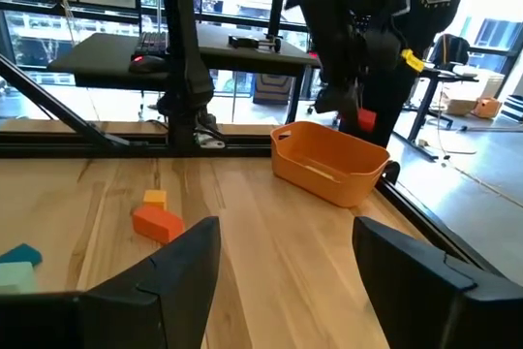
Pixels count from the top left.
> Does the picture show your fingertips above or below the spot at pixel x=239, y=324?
In the picture, the fingertips are above the spot at pixel x=239, y=324.
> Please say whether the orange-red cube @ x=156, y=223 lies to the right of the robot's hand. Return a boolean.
false
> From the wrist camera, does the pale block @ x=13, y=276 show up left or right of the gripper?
Left, as far as I can tell.
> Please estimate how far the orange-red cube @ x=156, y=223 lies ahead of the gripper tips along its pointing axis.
10 in forward.
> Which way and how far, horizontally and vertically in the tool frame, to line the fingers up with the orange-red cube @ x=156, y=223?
You'd move 6 in left and 6 in down.
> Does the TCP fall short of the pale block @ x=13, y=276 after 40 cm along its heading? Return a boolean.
false
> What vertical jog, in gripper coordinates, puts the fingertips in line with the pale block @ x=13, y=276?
Go 6 in down.
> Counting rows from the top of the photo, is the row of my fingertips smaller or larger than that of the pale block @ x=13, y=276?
The row number is smaller for the fingertips.
